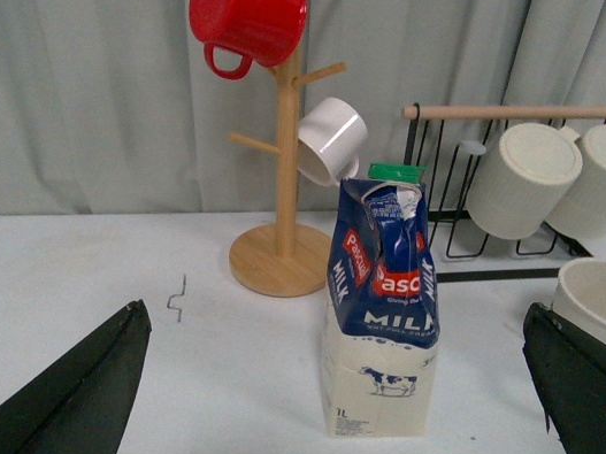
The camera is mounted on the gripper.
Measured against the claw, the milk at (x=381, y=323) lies right.
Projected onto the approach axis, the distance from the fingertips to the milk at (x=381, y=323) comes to 12.5 cm.
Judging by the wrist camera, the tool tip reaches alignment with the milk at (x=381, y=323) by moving down.
